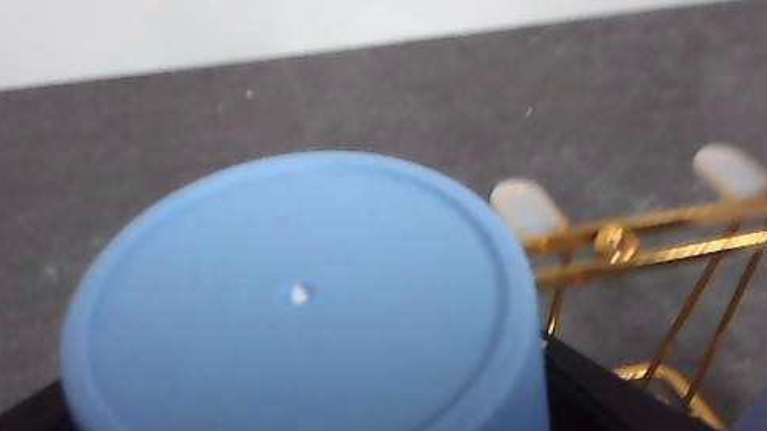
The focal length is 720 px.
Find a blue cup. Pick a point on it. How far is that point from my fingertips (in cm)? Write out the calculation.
Where the fingertips would meet: pixel (334, 349), depth ≈ 13.3 cm
Blue cup: pixel (303, 377), depth ≈ 7.9 cm
Ahead = object depth − fingertip depth = 7.9 − 13.3 = -5.4 cm
Right of the fingertips ≈ -0.3 cm
Down from the fingertips ≈ -0.8 cm
Straight-line distance = √(ahead² + right² + down²) = √((-5.4)² + (-0.3)² + (-0.8)²) = 5.5 cm
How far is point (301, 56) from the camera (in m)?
0.669
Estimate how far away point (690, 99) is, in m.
0.591
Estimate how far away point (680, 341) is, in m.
0.401
